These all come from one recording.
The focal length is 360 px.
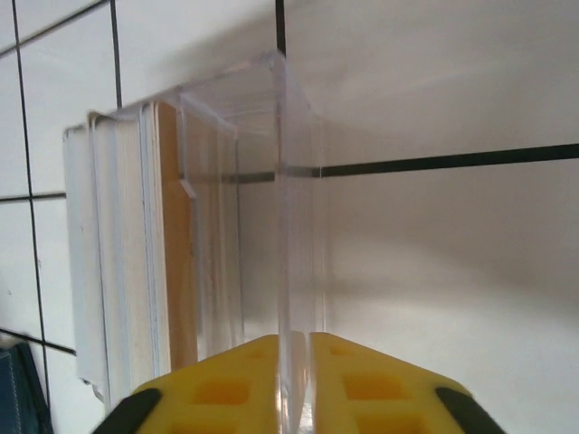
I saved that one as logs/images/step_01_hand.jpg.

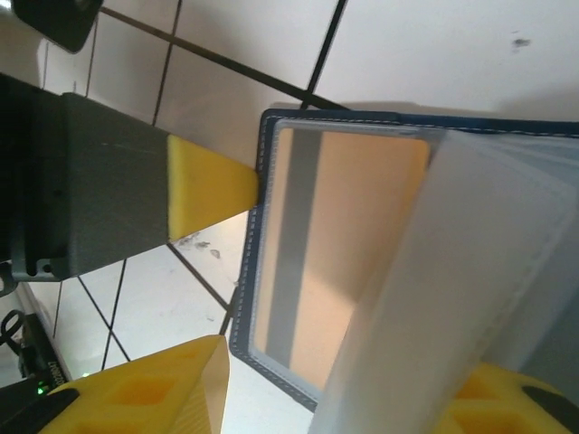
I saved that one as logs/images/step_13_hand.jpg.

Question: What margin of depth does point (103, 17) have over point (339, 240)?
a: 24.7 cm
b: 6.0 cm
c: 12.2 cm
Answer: c

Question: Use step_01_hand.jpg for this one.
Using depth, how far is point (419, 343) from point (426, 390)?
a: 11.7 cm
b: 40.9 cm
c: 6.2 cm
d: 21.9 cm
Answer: c

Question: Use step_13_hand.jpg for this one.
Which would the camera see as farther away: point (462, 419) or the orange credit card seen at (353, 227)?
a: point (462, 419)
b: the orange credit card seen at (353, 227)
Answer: b

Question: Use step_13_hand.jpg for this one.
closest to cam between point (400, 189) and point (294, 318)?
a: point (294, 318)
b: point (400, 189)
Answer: b

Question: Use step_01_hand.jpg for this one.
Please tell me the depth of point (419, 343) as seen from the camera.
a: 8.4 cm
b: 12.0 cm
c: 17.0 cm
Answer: b

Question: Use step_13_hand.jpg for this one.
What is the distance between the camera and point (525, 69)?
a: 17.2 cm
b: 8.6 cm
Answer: b

